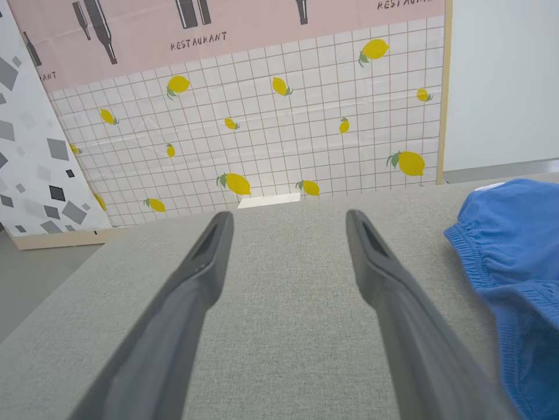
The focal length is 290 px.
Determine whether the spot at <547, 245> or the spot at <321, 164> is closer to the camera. The spot at <547, 245>.
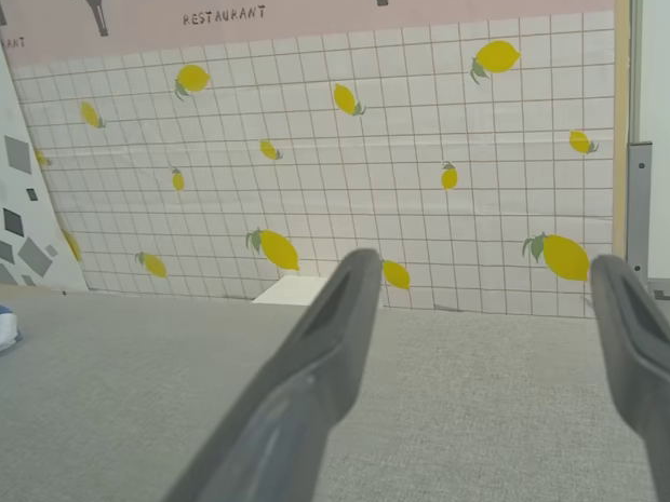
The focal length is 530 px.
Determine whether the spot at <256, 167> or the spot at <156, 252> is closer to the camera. The spot at <256, 167>.
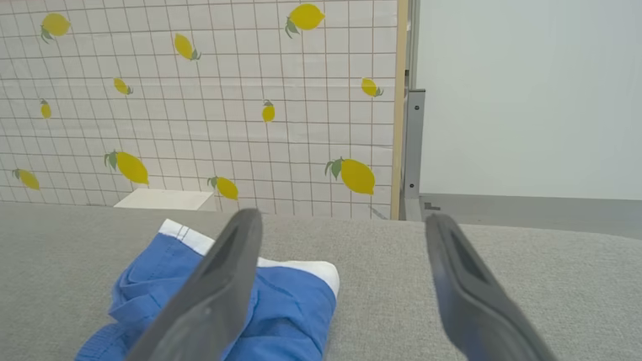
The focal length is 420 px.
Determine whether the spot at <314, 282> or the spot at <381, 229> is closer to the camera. The spot at <314, 282>.
